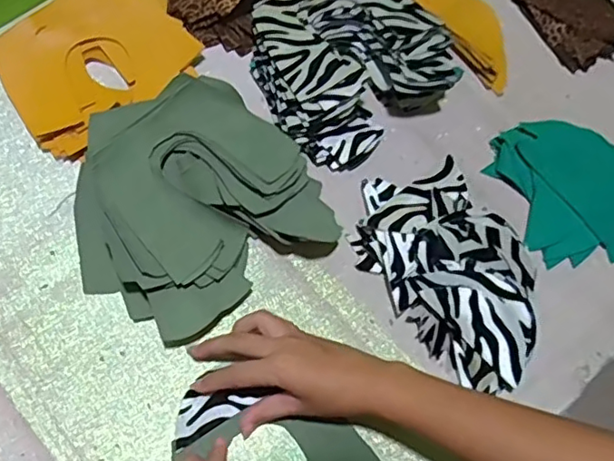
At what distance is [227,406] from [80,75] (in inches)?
13.61

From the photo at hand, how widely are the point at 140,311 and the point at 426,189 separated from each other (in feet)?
0.898

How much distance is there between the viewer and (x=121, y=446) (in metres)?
0.449

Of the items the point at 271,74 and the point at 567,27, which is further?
the point at 567,27

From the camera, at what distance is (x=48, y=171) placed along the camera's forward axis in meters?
0.524

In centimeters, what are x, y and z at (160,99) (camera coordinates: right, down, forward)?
(-13.2, -11.7, 51.2)

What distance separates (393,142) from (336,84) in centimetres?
8.7

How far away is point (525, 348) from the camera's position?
497mm

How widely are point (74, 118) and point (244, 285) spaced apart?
8.90 inches

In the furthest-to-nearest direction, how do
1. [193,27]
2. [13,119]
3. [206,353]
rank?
[193,27] → [13,119] → [206,353]

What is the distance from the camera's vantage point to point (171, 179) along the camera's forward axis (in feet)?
1.643

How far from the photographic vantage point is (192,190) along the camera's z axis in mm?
503

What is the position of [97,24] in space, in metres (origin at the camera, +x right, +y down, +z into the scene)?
(-0.213, -0.208, 0.571)

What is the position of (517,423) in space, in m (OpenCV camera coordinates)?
(0.131, 0.125, 0.404)

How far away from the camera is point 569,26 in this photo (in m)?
0.643

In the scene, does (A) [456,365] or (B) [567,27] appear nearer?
(A) [456,365]

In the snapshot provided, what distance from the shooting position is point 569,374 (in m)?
0.533

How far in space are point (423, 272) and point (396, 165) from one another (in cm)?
11.8

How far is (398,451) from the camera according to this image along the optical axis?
48.1 cm

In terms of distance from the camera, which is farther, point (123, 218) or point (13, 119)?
point (13, 119)

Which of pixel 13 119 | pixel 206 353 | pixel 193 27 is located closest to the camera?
pixel 206 353

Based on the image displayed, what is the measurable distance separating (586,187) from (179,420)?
411 mm

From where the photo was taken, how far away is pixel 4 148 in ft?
1.730
